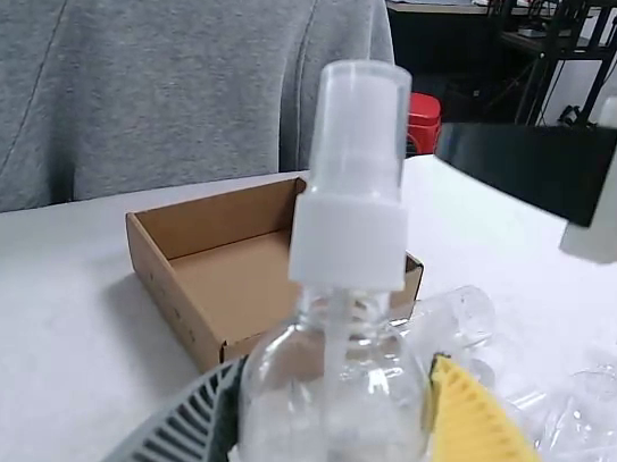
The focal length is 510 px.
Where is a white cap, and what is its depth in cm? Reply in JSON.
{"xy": [349, 223], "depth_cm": 9.7}
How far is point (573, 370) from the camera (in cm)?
34.9
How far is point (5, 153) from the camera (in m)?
0.433
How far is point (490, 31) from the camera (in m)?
1.959
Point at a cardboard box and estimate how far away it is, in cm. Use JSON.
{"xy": [208, 257], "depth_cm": 42.7}
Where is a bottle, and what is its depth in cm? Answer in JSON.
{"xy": [334, 388], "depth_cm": 10.1}
